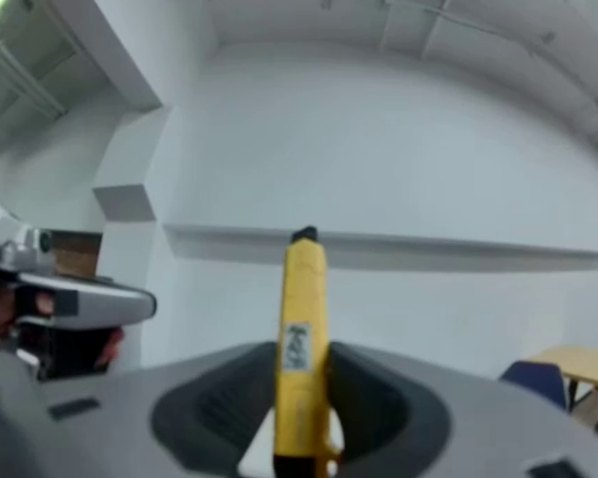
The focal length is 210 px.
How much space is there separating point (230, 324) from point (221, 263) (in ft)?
1.04

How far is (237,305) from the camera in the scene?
1.01 m

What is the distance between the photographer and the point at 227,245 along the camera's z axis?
3.537 feet

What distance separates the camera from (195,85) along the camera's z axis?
1.19 meters

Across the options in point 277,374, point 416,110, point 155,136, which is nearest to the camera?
point 277,374

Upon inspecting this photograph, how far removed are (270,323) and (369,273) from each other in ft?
1.82

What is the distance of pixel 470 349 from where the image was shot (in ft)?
2.95

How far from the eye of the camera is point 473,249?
1.03 metres

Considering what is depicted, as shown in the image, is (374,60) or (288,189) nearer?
(288,189)

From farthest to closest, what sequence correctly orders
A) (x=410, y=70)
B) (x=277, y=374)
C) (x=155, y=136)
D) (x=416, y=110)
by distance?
(x=410, y=70) > (x=416, y=110) > (x=155, y=136) > (x=277, y=374)

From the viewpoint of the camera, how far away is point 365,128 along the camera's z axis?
1.05m

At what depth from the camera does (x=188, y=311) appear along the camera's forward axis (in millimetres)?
1004

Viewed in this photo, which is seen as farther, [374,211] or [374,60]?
[374,60]

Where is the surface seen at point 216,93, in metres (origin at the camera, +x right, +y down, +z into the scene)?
(-0.539, -0.949, 1.159)

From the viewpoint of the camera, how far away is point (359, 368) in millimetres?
80

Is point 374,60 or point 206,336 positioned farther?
point 374,60

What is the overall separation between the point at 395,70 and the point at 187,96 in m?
1.47

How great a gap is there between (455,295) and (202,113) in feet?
6.00

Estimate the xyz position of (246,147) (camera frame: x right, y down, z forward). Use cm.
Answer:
(-27.2, -47.7, 103.0)

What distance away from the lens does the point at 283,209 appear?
940mm

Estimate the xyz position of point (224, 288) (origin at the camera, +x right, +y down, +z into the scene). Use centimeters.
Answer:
(-38.3, 25.4, 102.8)

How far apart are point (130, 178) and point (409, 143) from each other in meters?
1.45

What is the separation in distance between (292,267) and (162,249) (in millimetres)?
1093
